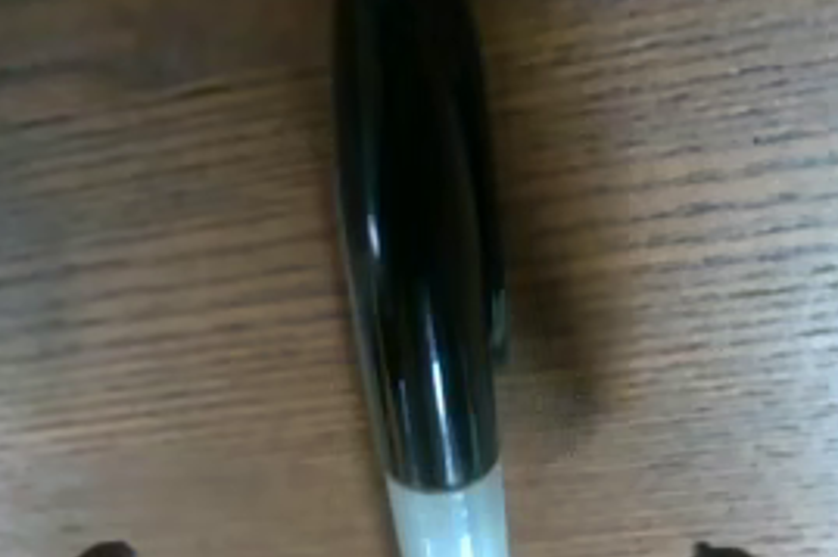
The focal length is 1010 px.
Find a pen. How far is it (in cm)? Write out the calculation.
Pixel: (419, 213)
Edges: (365, 385), (489, 372)
Size in pixels = √((489 - 365)² + (385 - 372)²) = 125 px
Actual size ≈ 1.2 cm
Distance = focal length · actual size / size in pixels = 1010 · 1.2 / 125 = 9.7 cm
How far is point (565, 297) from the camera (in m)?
0.106
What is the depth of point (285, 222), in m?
0.105
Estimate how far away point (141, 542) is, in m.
0.127
